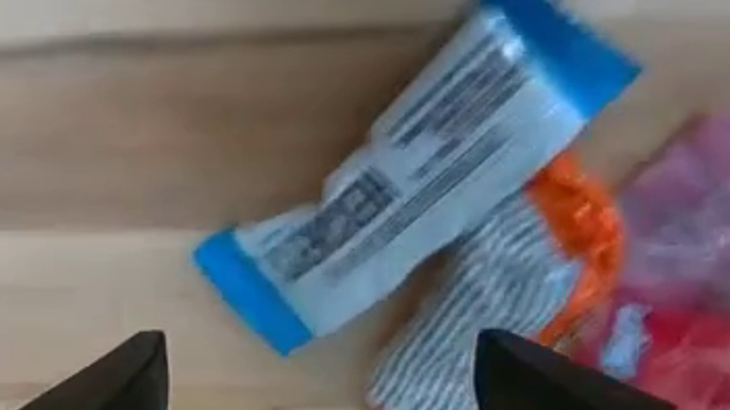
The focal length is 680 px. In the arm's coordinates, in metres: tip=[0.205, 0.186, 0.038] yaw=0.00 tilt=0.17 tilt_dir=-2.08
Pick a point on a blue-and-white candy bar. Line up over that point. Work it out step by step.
Blue-and-white candy bar: at (417, 154)
Going straight down, the gripper lands at: (334, 257)
Offset right in the picture ≈ 0.015 m
Offset up in the picture ≈ 0.022 m
Picture right, in the arm's axes = (cos(yaw), sin(yaw)) = (cos(0.00), sin(0.00)) = (1.000, 0.000)
Picture up, in the arm's axes = (-sin(yaw), cos(yaw)) = (0.000, 1.000)
Move = offset right × picture right + offset up × picture up = 0.015 × (1.000, 0.000) + 0.022 × (0.000, 1.000) = (0.015, 0.022) m
New position = tip + move = (0.205, 0.186) + (0.015, 0.022) = (0.220, 0.208) m
Distance to move = √(0.015² + 0.022²) = 0.027 m
Lined up to begin with (within 0.02 m)? 0.027 ≥ 0.02, so no
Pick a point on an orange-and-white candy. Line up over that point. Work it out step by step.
Orange-and-white candy: at (496, 295)
Going straight down, the gripper lands at: (334, 257)
Offset right in the picture ≈ 0.033 m
Offset up in the picture ≈ -0.006 m
Picture right, in the arm's axes = (cos(yaw), sin(yaw)) = (cos(0.00), sin(0.00)) = (1.000, 0.000)
Picture up, in the arm's axes = (-sin(yaw), cos(yaw)) = (0.000, 1.000)
Move = offset right × picture right + offset up × picture up = 0.033 × (1.000, 0.000) + (-0.006) × (0.000, 1.000) = (0.033, -0.006) m
New position = tip + move = (0.205, 0.186) + (0.033, -0.006) = (0.238, 0.180) m
Distance to move = √(0.033² + (-0.006)²) = 0.034 m
Lined up to begin with (within 0.02 m)? 0.034 ≥ 0.02, so no
